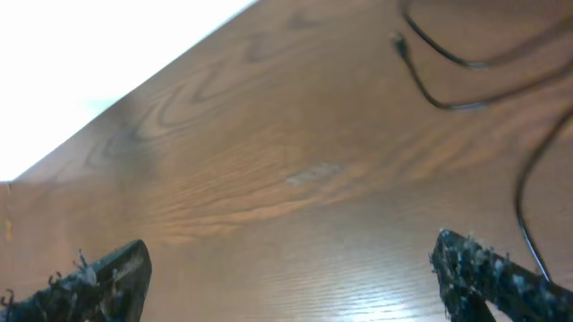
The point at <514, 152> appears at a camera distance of 11.5 inches.
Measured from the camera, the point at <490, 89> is 12.0 inches away.
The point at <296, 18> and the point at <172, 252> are 18.1 inches apart.
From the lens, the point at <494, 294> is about 2.7 inches away.
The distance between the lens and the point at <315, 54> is 16.3 inches.
